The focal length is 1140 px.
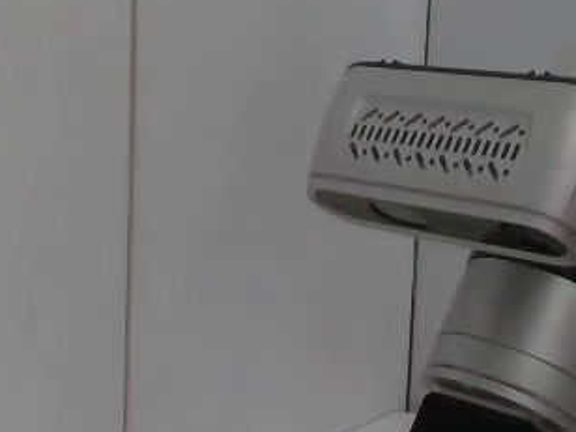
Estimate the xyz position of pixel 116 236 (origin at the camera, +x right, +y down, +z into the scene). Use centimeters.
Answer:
(-10.1, 1.2, 69.0)

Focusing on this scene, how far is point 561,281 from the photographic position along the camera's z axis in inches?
14.39

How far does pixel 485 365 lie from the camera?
0.363 meters

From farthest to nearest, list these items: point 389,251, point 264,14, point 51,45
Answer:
point 389,251 > point 264,14 > point 51,45

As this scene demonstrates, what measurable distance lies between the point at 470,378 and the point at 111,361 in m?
0.371

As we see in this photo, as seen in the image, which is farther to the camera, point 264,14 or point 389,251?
point 389,251

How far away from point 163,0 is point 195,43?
0.131 ft

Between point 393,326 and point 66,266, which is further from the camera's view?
point 393,326

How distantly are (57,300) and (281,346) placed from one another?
0.820ft

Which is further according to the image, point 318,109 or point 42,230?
point 318,109

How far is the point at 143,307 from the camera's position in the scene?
717mm

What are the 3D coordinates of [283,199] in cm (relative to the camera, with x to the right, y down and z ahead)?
(-0.3, -1.2, 84.5)

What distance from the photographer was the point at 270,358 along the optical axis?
0.850 meters

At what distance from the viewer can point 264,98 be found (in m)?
0.811

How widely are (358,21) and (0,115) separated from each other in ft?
1.269

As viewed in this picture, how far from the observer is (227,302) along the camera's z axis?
79.5 centimetres

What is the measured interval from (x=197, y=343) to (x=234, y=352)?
1.82 inches

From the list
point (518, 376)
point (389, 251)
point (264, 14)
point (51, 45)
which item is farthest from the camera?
point (389, 251)

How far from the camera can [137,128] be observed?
0.696 metres

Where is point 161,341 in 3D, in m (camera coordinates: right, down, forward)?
(-0.080, 0.080, 0.735)

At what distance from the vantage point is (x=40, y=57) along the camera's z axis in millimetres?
624

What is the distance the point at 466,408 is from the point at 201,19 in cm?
43.3

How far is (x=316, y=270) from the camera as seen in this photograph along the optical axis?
89.5cm
